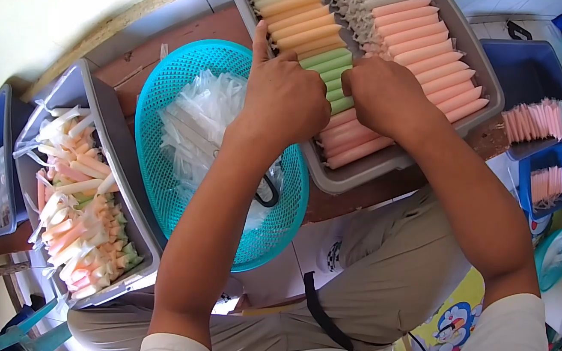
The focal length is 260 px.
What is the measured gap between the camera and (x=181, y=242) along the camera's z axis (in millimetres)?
246

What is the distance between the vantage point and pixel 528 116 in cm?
55.9

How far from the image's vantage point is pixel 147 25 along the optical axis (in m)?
0.419

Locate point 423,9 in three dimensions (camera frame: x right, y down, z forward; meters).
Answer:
(0.220, -0.251, 0.299)

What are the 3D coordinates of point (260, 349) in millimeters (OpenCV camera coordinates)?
(-37, 313, 394)

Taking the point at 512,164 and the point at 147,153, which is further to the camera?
the point at 512,164

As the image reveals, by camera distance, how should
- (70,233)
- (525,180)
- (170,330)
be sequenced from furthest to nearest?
(525,180)
(70,233)
(170,330)

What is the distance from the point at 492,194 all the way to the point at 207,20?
20.84 inches

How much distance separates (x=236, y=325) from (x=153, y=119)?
0.404 metres

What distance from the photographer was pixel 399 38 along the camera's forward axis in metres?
0.310

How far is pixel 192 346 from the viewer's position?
22.5cm

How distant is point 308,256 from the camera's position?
28.31 inches

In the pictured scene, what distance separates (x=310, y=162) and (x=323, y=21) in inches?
9.35

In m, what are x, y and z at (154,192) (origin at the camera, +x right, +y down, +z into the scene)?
(-0.184, 0.027, 0.352)

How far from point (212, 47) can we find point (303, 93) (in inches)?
6.81

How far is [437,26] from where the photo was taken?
0.299 meters

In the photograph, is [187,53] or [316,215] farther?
[316,215]

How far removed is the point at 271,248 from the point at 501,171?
2.674ft

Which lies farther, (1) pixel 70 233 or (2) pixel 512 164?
(2) pixel 512 164

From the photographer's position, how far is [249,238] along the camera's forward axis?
379 mm

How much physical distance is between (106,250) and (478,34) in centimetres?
123.8

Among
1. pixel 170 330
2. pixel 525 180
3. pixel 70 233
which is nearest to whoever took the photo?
pixel 170 330

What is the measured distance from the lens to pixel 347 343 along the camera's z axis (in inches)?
14.78
